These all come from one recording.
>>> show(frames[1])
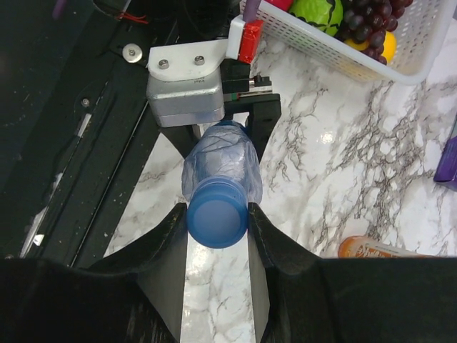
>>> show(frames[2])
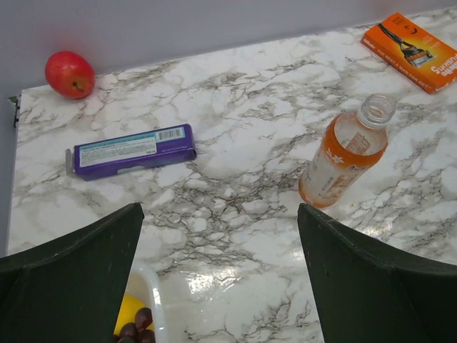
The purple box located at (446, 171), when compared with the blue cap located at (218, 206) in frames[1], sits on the right.
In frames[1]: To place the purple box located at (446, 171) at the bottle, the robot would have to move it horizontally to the left in the image.
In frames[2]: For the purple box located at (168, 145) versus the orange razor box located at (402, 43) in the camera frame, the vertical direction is down.
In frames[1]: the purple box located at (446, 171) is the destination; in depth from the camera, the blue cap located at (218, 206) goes farther
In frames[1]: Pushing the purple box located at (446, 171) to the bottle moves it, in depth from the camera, closer
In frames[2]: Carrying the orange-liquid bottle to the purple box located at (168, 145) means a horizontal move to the left in the frame.
